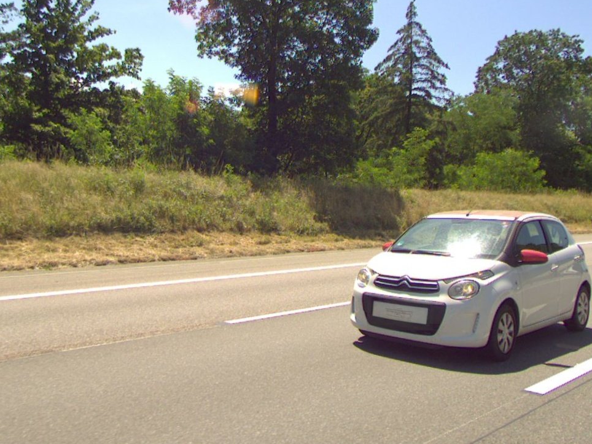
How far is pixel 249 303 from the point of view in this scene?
9339 mm

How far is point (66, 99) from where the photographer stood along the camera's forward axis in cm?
2929

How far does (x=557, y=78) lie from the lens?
224ft

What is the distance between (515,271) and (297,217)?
17.1 metres

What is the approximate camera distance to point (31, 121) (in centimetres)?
2543

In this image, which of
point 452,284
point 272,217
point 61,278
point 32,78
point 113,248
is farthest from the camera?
point 32,78

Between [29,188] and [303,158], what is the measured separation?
23947 millimetres

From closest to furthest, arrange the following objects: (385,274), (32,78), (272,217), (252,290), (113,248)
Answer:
(385,274) → (252,290) → (113,248) → (272,217) → (32,78)

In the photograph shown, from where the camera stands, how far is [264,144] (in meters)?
34.8

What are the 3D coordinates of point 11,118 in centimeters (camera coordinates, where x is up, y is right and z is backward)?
(437, -1245, -2509)

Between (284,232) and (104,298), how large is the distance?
13.7 m

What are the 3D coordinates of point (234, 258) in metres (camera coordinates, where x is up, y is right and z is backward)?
(-1.03, -1.78, -17.53)

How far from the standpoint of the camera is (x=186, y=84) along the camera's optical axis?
27.2 m

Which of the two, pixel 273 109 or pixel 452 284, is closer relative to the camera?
pixel 452 284

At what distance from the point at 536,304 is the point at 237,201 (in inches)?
641

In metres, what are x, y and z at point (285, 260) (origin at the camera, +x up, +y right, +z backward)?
(-1.03, -0.35, -17.42)

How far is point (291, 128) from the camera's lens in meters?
33.6

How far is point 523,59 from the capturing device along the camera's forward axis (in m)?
67.9

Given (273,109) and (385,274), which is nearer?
(385,274)

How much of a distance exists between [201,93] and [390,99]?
20.4m

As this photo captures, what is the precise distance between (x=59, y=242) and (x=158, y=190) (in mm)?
5213

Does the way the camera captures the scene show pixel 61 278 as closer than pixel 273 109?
Yes

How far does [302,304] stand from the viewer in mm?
9392
